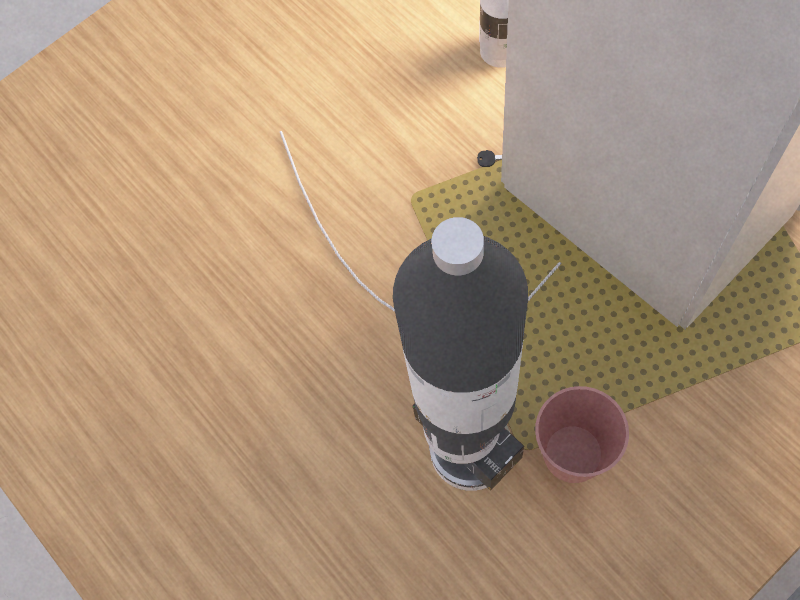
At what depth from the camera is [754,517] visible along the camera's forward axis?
98.1 centimetres

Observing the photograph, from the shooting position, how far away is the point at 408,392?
3.470 feet

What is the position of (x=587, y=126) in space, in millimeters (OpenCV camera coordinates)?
(172, -159, 895)

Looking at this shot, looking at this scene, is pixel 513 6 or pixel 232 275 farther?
pixel 232 275

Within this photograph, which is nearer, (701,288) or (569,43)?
(569,43)

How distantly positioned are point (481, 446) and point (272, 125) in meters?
0.522

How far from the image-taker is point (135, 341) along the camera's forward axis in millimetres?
1105

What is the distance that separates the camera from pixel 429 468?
1.024 metres

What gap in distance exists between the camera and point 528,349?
1063 mm

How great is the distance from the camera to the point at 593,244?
1.069m

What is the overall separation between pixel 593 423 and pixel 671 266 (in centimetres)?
17.8

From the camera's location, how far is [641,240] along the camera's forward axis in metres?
0.977

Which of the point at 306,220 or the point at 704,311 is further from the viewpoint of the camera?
the point at 306,220

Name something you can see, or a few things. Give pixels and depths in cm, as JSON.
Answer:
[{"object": "cup", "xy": [581, 433], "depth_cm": 101.9}]

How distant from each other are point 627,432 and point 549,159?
0.287 metres

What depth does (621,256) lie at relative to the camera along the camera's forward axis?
1.038 metres

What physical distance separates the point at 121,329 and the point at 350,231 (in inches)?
11.20

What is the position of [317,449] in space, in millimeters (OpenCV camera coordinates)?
(-88, 160, 1041)
